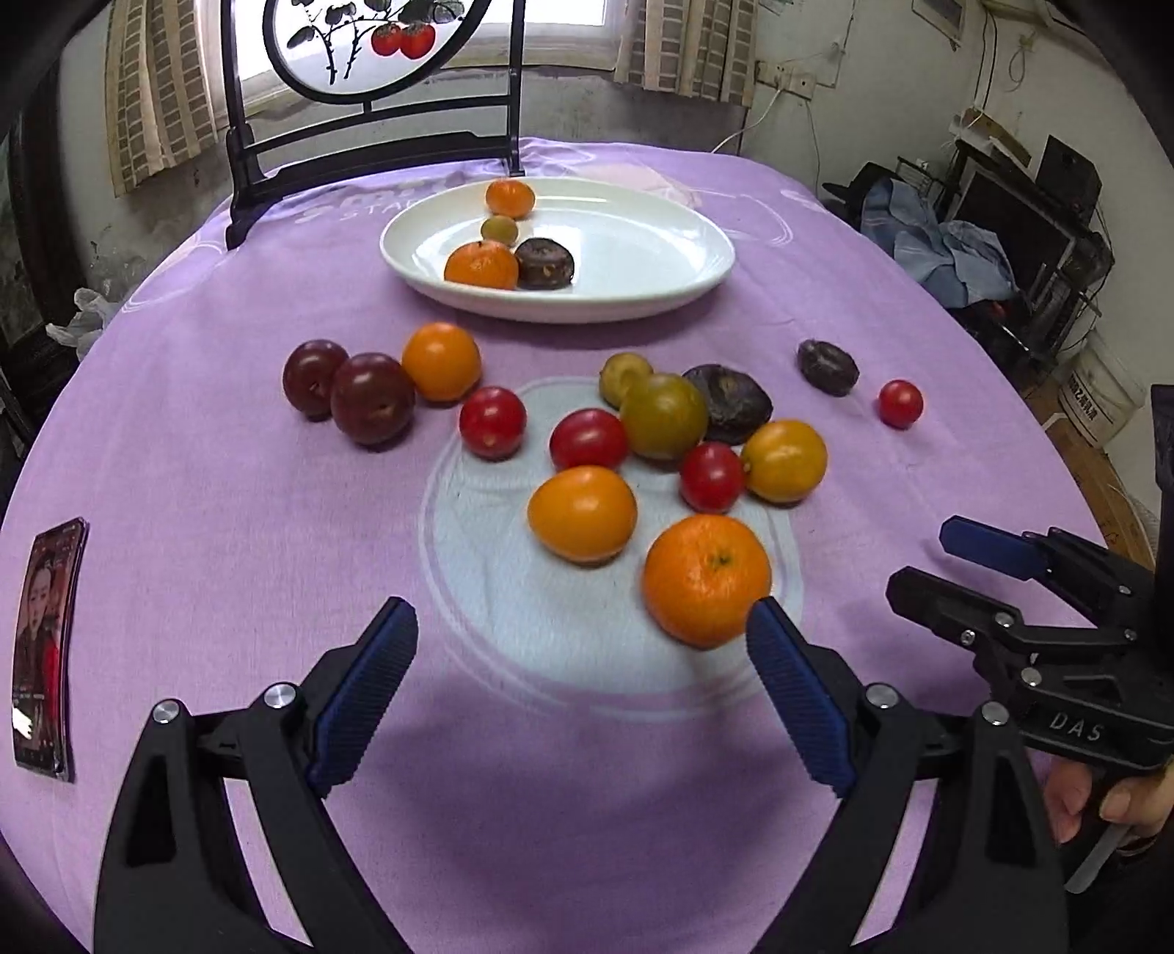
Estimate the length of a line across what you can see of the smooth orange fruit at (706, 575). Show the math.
Physical size ≈ 4.3 cm
Edges: (668, 633), (741, 523)
Size in pixels = sqrt((741 - 668)^2 + (633 - 523)^2) = 132 px
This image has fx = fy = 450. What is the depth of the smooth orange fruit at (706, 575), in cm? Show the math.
Depth = focal length * physical size / size in pixels = 450 * 4.3 / 132 = 14.7 cm
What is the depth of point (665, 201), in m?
0.342
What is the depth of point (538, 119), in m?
0.840
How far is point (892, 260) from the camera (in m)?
0.417
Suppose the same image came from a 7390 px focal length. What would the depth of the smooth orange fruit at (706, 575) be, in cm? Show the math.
Depth = focal length * physical size / size in pixels = 7390 * 4.3 / 132 = 240.7 cm
